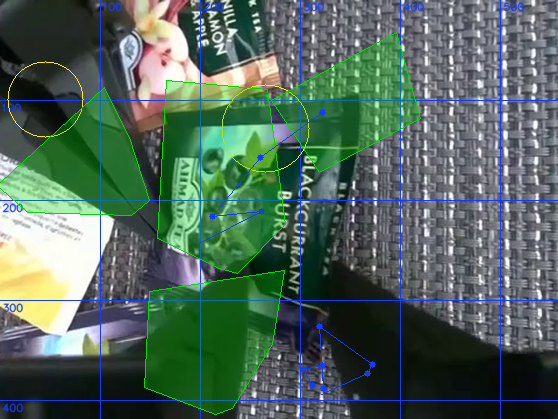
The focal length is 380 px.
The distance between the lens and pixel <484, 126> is 11.8 cm.
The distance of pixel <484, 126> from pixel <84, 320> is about 15.5 cm.
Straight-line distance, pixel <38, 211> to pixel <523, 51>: 18.4 cm.
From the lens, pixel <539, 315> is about 10.7 cm away.
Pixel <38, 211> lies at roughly 15.0 cm from the camera.
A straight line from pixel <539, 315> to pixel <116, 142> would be 14.4 cm long.
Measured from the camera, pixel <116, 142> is 13.4 cm away.
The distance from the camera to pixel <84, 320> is 14.1 cm.
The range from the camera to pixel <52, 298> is 14.5 cm.
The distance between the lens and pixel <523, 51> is 11.9 cm.
